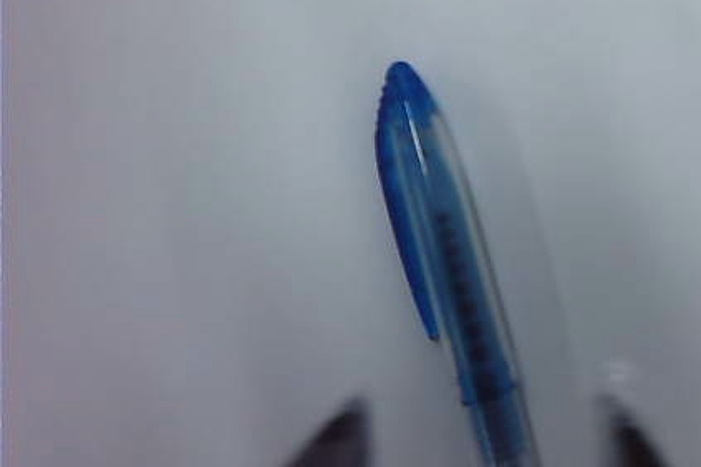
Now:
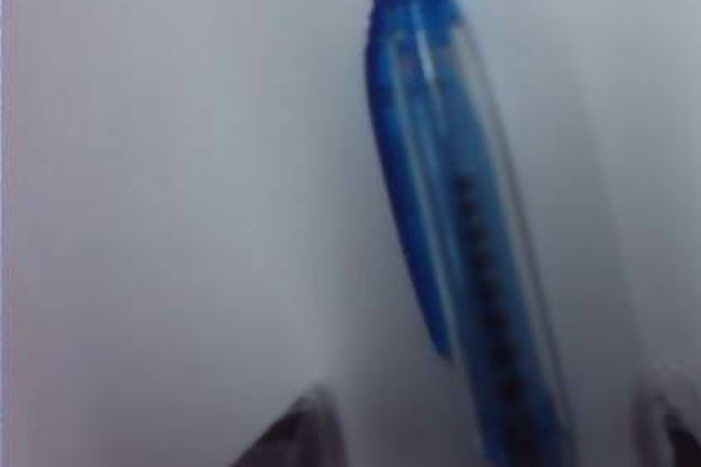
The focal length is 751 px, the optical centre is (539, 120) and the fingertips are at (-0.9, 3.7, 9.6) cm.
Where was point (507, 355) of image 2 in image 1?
[475, 330]
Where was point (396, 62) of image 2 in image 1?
[397, 141]
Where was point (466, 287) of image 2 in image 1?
[447, 288]
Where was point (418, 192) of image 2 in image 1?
[413, 227]
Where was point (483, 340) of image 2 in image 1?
[458, 321]
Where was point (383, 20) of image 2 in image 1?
[387, 114]
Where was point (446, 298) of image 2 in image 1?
[433, 297]
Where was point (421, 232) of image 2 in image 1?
[416, 253]
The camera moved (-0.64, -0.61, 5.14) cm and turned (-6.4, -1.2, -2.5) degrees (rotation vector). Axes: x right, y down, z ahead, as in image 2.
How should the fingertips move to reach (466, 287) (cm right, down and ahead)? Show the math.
Same point in image 1: (447, 288)
Lens distortion: small
With the camera's turn undone = (447, 288) rotated by (6.4, 1.2, 2.5) degrees = (459, 198)
Shift in y = 198 - 287 = -89 px
Pixels from centre = 198 - 120 = 78 px
Depth = (focal length * move down - pixels from centre * move ahead) / shift = (751 * (-0.61) - 78 * 5.14) / (-89) = (-458.11 - 400.92) / (-89) = -859.03 / (-89) = 9.7 cm
Right of the camera = (x - centre x) * depth / focal length = (466 - 539) * 9.7 / 751 = -0.9 cm
Down from the camera = (y - centre y) * depth / focal length = (287 - 120) * 9.7 / 751 = 2.2 cm
From the fingertips = (right, down, depth) - fingertips = (-0.9, 2.2, 9.7) - (-0.9, 3.7, 9.6) = (0.0, -1.5, 0.1) cm
Between the fingers? maybe
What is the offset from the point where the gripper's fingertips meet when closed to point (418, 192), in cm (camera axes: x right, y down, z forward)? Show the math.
Same point in image 1: (413, 227)
Lens distortion: small
With the camera's turn undone = (413, 227) rotated by (6.4, 1.2, 2.5) degrees = (428, 137)
Shift in y = 137 - 192 = -55 px
Pixels from centre = 137 - 120 = 17 px
Depth = (focal length * move down - pixels from centre * move ahead) / shift = (751 * (-0.61) - 17 * 5.14) / (-55) = (-458.11 - 87.38) / (-55) = -545.49 / (-55) = 9.9 cm
Right of the camera = (x - centre x) * depth / focal length = (418 - 539) * 9.9 / 751 = -1.6 cm
Down from the camera = (y - centre y) * depth / focal length = (192 - 120) * 9.9 / 751 = 0.9 cm
From the fingertips = (right, down, depth) - fingertips = (-1.6, 0.9, 9.9) - (-0.9, 3.7, 9.6) = (-0.7, -2.8, 0.3) cm
Between the fingers? no
